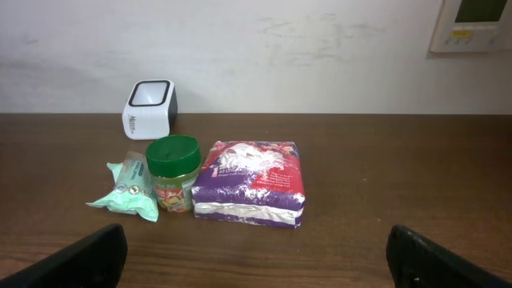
A gripper closing on the green lid needs an opening of about 2.4 in.
The depth of the green lid is 12.2 in.
